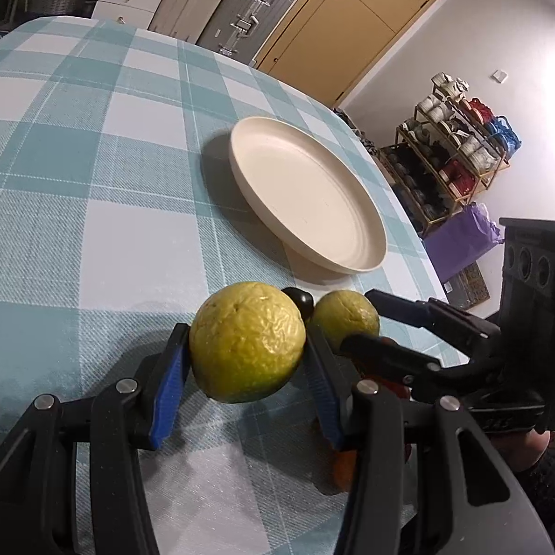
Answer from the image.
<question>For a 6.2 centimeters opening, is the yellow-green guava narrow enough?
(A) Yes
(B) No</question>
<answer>(A)</answer>
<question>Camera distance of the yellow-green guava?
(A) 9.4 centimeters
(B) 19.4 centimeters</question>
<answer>(A)</answer>
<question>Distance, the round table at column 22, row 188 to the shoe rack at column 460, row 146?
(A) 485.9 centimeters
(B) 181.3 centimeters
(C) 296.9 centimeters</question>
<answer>(B)</answer>
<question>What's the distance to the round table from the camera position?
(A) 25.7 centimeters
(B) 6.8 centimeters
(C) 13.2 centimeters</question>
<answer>(C)</answer>
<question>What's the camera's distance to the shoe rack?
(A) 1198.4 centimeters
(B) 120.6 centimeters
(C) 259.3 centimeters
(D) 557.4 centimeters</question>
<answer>(B)</answer>
